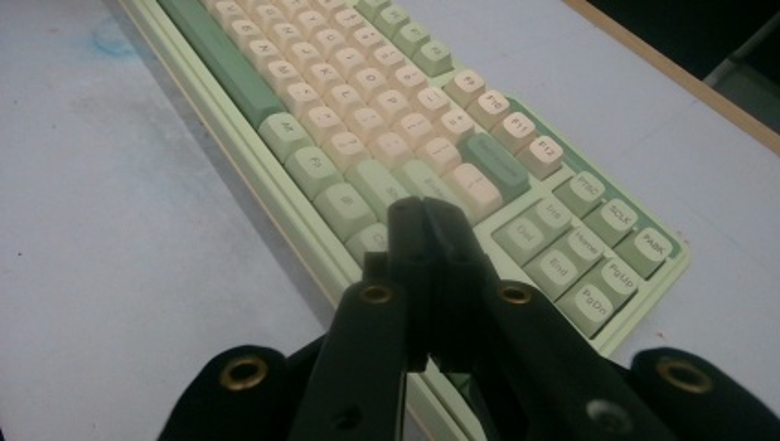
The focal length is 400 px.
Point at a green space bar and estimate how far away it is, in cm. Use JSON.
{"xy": [256, 100], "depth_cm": 18.5}
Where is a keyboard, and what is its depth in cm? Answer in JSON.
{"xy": [355, 124], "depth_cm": 19.0}
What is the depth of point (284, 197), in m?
0.168
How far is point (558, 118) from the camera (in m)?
0.288
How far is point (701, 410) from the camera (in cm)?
5.2
